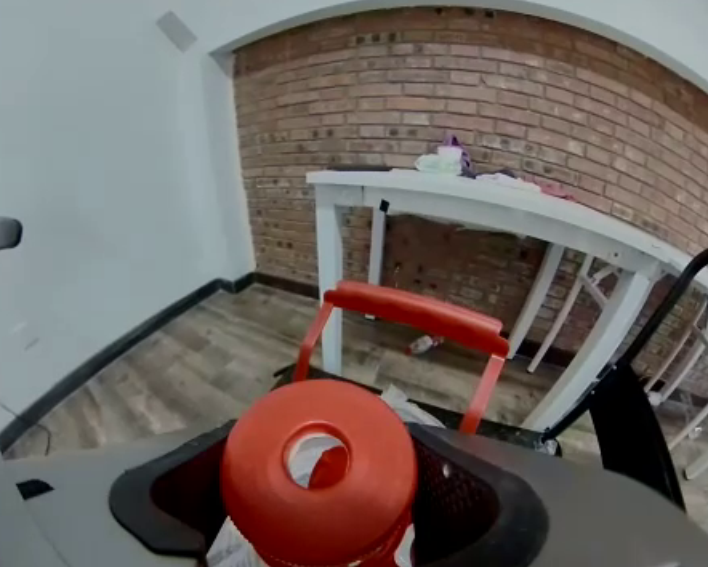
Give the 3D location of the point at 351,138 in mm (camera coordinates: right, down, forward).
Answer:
(2, -640, 1008)

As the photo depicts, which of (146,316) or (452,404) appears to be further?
(146,316)

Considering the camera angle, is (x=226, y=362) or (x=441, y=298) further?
(x=441, y=298)

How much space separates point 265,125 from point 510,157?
3.704 ft

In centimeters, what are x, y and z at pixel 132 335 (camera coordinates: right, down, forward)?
(-116.8, 25.0, 95.2)

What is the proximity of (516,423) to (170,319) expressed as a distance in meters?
1.791

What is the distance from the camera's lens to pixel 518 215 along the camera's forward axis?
41.8cm

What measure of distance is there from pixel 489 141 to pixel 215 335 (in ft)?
4.925

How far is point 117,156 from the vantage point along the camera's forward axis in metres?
0.748

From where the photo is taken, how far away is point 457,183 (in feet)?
1.457

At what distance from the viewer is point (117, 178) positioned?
2.551 feet

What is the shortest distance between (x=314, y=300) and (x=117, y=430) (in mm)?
1187

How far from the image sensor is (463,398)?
87.5cm

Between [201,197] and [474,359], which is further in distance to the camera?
[201,197]

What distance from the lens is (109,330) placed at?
85.0cm

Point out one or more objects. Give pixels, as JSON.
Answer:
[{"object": "red handle", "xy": [414, 313]}]

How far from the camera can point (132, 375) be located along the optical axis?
80.2 centimetres

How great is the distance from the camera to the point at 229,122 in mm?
1125
